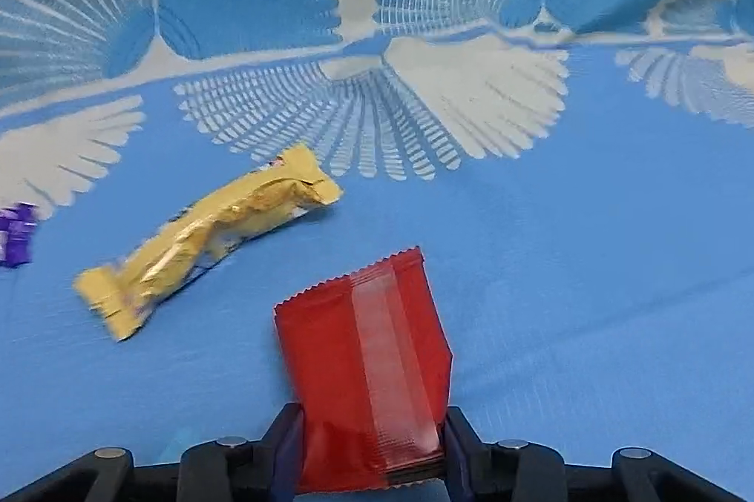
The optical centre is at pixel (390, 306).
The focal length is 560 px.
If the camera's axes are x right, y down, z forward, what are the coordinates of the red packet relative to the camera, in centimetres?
(-0.1, 2.1, 14.3)
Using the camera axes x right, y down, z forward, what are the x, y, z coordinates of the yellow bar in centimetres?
(-7.0, -1.8, 22.7)
